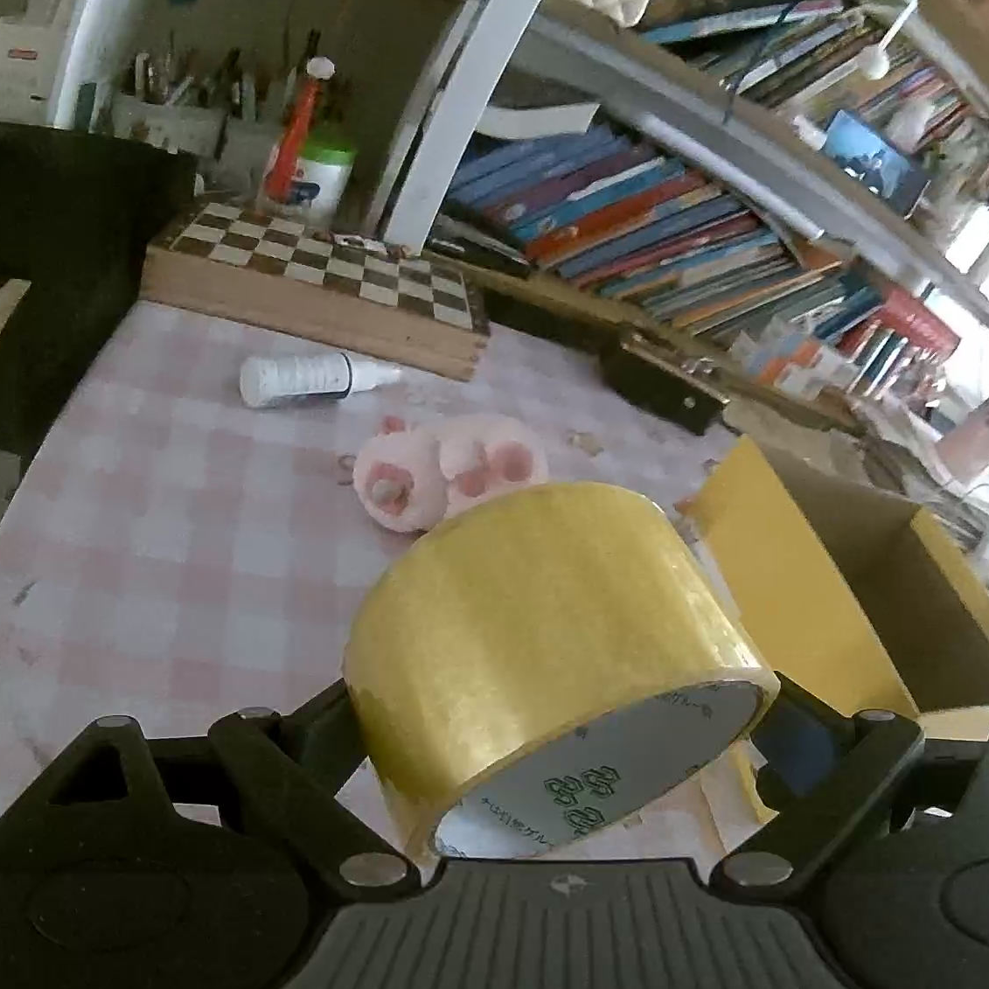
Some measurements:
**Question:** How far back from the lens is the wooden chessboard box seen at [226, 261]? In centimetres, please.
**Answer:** That's 40.6 centimetres.

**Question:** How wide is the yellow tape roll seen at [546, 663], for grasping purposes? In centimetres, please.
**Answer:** About 6.6 centimetres, judging by the image.

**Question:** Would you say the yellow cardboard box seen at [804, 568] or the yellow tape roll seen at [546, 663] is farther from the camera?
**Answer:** The more distant is the yellow cardboard box.

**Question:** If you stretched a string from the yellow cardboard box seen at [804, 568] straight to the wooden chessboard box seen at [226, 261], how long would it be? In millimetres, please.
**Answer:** About 442 millimetres apart.

